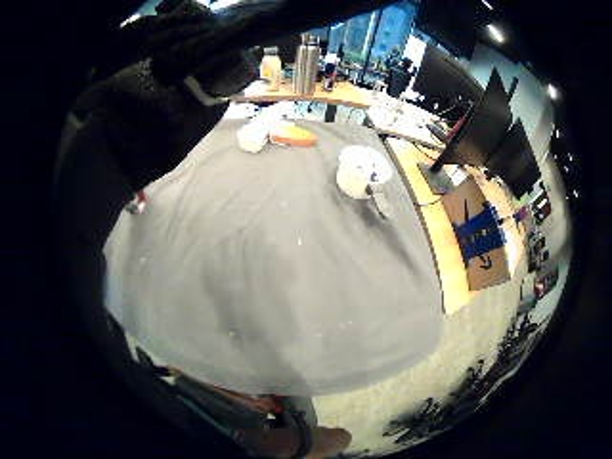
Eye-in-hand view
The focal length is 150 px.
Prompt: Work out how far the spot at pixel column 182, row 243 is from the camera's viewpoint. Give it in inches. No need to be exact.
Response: About 10 in.

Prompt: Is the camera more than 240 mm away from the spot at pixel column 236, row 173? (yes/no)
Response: Yes.

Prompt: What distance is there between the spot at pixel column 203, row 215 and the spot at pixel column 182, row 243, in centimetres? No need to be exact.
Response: About 8 cm.

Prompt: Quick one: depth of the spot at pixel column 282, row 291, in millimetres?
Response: About 240 mm.

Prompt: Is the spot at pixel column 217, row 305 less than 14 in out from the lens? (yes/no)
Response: Yes.

